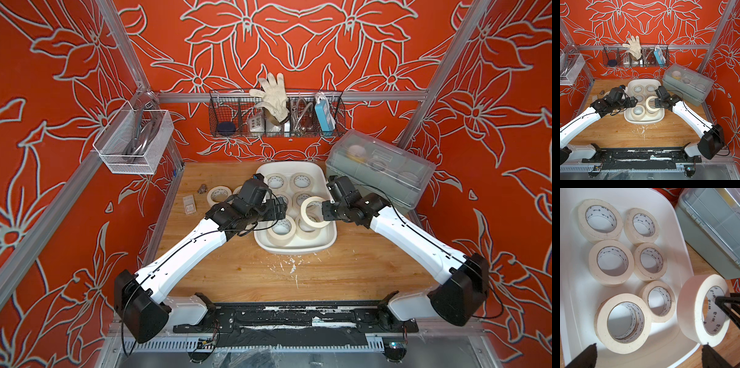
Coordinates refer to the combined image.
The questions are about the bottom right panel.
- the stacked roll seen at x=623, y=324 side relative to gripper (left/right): left
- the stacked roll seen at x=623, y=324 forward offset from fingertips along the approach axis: 16.6 cm
